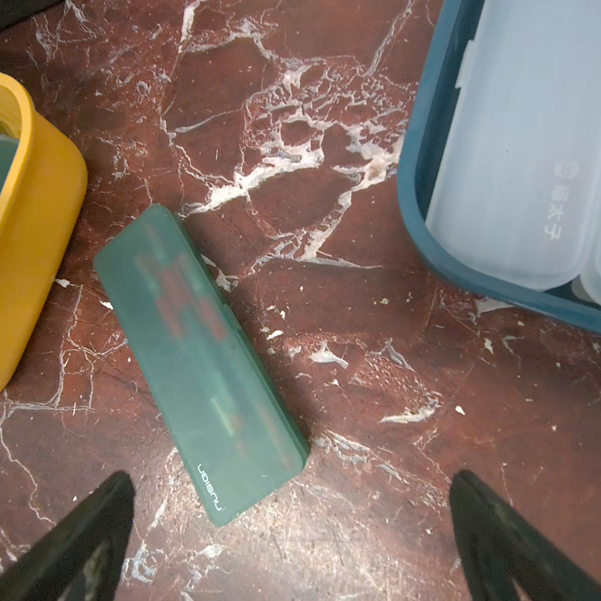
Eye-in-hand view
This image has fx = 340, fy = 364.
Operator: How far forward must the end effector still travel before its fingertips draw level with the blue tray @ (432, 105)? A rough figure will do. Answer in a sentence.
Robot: For the fingertips to be even with the blue tray @ (432, 105), the arm must advance 12 centimeters.
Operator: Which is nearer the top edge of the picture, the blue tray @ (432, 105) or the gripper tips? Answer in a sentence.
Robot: The blue tray @ (432, 105) is closer to the top edge than the gripper tips.
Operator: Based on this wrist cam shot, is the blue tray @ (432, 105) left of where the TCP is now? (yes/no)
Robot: no
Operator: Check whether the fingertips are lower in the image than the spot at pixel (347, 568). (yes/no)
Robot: No.
